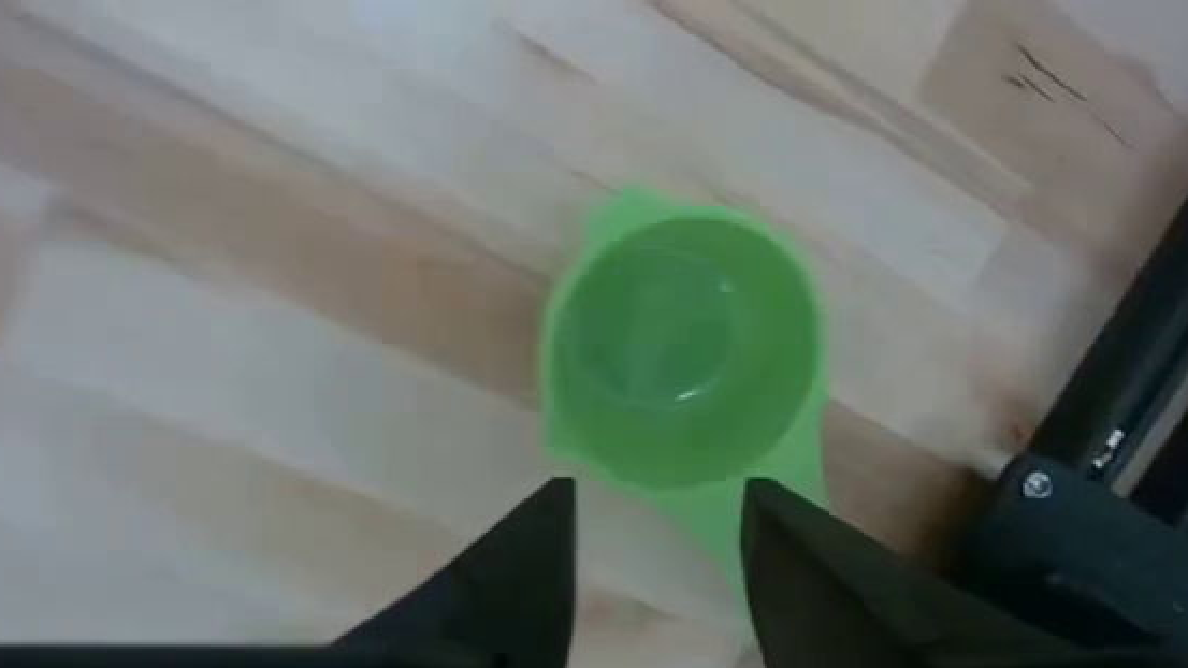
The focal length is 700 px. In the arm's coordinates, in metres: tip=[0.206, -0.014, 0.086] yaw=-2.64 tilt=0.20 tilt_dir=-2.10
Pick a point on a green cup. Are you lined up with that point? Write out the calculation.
Green cup: pixel (686, 342)
Spot straight below the gripper: (576, 368)
Error right in the picture ≈ 0.033 m
Error up in the picture ≈ 0.007 m
Picture right, in the arm's axes = (cos(yaw), sin(yaw)) = (cos(-2.64), sin(-2.64)) = (-0.877, -0.481)
Picture up, in the arm's axes = (-sin(yaw), cos(yaw)) = (0.481, -0.877)
Move = error right × picture right + error up × picture up = 0.033 × (-0.877, -0.481) + 0.007 × (0.481, -0.877) = (-0.026, -0.022) m
Target = tip + move = (0.206, -0.014) + (-0.026, -0.022) = (0.180, -0.036) m
Length of the move = √((-0.026)² + (-0.022)²) = 0.034 m
Lined up (within 0.02 m)? 0.034 ≥ 0.02, so no
